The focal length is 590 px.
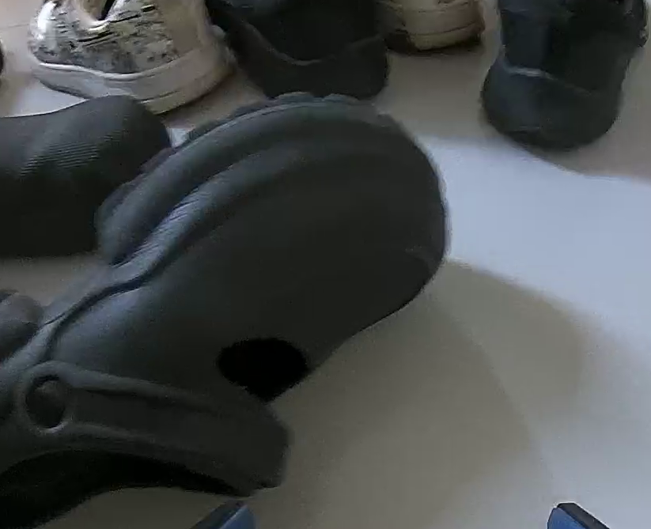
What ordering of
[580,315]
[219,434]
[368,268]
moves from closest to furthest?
[219,434] < [368,268] < [580,315]

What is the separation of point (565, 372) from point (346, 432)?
0.350ft

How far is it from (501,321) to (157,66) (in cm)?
29.0

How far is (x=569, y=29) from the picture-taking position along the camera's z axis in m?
0.291

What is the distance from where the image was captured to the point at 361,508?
0.759ft

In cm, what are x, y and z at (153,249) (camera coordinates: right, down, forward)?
(-6.0, -0.7, 20.1)

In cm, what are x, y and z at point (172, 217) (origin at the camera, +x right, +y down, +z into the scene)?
(-5.4, -1.8, 20.3)

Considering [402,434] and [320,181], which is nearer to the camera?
[320,181]

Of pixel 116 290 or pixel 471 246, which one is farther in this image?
pixel 471 246

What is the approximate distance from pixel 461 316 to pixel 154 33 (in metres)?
0.281

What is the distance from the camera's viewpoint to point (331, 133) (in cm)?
21.4

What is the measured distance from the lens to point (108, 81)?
0.416m

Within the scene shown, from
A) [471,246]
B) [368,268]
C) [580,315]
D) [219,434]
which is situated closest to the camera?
[219,434]

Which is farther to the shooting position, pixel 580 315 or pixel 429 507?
pixel 580 315

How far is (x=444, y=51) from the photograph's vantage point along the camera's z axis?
17.06 inches

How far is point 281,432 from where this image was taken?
0.696ft

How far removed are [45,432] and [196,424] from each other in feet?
0.176

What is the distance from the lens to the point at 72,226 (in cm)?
32.7

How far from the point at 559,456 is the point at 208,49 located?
35.2 cm

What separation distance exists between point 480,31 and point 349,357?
0.294 metres

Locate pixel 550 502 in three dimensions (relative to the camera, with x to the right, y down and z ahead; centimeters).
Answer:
(9.4, 9.9, 22.0)

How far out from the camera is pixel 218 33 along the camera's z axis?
417mm

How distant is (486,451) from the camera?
0.783ft
